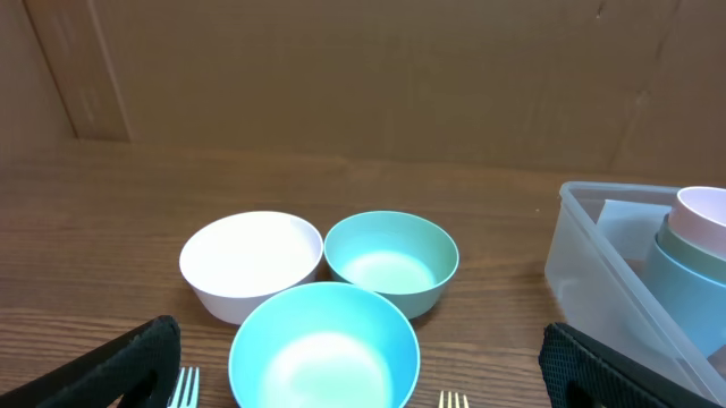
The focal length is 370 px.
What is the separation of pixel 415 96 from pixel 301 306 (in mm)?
397

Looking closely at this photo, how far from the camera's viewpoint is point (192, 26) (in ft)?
1.758

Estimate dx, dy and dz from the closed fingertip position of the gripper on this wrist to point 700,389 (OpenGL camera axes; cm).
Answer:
(16.1, -5.4, -7.9)

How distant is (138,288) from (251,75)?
0.361 meters

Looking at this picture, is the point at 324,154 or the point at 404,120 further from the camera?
the point at 324,154

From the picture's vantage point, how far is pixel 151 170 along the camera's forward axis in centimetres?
54.8

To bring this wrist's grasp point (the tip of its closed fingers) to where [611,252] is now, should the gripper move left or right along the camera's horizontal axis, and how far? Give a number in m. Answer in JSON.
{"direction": "right", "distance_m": 0.175}

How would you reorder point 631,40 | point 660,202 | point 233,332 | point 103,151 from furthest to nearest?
point 103,151, point 631,40, point 660,202, point 233,332

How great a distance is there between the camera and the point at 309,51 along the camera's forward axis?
543mm

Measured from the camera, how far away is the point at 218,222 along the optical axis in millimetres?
342

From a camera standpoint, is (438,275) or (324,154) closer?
(438,275)

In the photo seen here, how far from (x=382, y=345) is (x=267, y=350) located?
0.084m

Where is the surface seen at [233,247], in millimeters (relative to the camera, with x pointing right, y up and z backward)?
(-126, -41, -354)

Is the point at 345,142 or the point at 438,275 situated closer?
the point at 438,275

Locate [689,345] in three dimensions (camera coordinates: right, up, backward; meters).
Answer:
(0.166, -0.072, -0.187)

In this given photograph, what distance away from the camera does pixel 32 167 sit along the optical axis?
541 mm

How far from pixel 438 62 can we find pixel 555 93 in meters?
0.183

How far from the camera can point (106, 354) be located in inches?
2.78

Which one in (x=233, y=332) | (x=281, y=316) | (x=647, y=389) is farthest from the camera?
(x=233, y=332)

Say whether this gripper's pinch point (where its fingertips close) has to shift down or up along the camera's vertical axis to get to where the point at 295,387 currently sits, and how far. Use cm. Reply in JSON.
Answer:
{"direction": "down", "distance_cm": 9.3}

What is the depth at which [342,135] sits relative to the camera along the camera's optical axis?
0.606 metres

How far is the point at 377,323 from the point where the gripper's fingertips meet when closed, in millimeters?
190

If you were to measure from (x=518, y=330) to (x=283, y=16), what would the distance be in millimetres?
496

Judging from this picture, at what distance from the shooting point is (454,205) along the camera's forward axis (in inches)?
19.48

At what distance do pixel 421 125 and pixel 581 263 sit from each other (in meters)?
0.349

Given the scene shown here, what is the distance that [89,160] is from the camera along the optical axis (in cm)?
56.9

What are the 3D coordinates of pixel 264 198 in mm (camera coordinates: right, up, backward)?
(-133, 9, -492)
